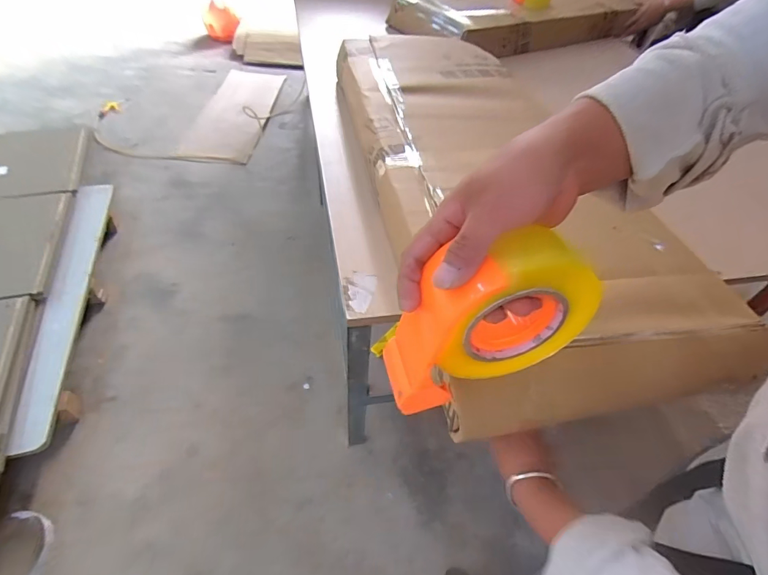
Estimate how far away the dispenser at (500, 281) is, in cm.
31.9
